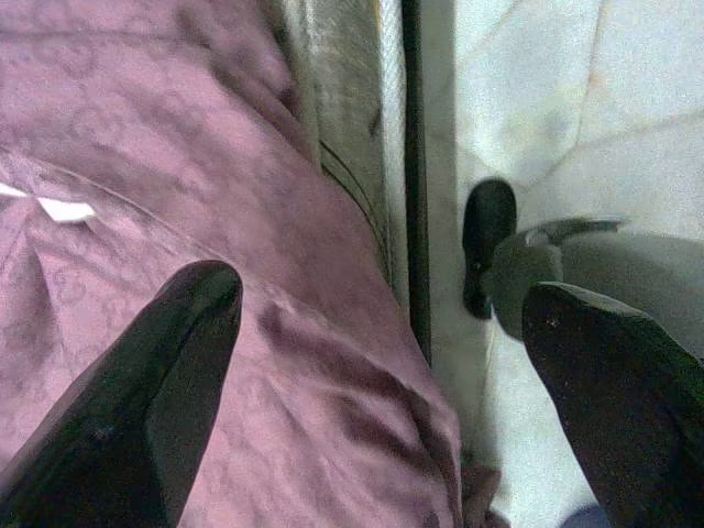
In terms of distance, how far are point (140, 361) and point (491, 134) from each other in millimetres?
589

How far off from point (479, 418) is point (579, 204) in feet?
1.089

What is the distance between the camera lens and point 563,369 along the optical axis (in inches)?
3.54

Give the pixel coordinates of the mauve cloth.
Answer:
(187, 221)

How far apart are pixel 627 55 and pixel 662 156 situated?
134 mm

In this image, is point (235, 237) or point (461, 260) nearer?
point (235, 237)

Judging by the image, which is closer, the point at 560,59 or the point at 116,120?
the point at 116,120

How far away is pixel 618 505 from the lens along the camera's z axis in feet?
0.235

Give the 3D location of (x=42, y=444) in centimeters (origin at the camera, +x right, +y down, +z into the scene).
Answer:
(-3.8, 2.2, 5.5)

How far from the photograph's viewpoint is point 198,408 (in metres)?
0.081

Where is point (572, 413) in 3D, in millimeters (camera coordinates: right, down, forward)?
(42, 28, 86)

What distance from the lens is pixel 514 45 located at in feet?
1.842

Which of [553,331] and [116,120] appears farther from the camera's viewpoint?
[116,120]

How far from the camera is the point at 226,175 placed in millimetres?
148

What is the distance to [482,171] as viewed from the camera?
588mm

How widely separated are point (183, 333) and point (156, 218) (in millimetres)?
74

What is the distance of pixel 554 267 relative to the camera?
1.017ft

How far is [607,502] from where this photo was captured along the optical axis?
0.074 m
